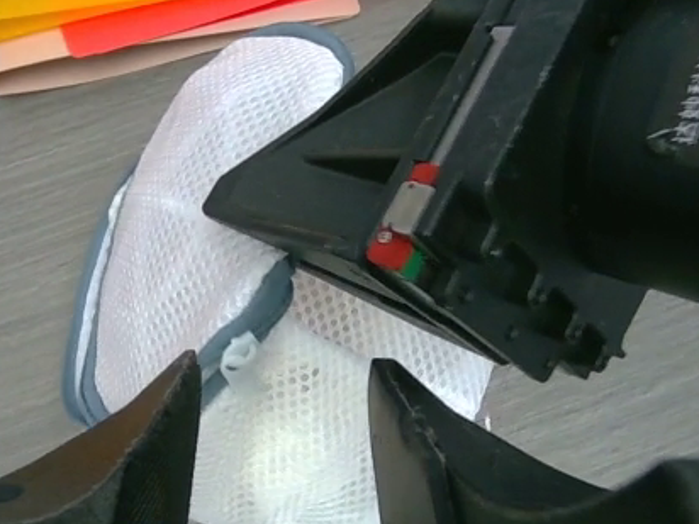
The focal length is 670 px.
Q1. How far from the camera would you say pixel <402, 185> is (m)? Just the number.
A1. 0.115

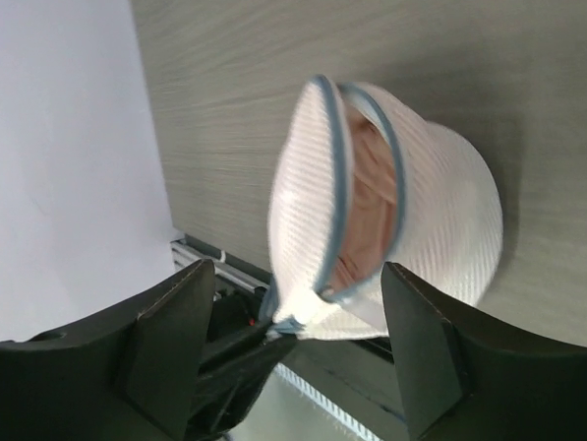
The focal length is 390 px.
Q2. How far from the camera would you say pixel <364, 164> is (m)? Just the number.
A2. 0.198

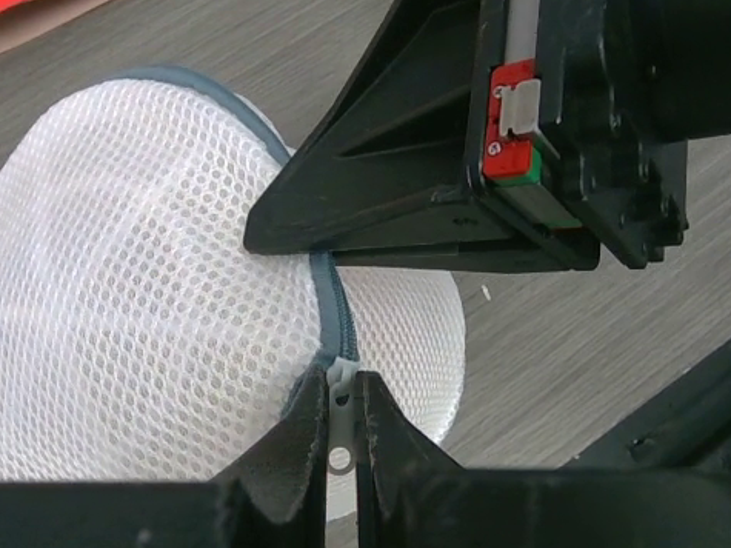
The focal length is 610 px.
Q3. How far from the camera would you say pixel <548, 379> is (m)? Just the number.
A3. 0.319

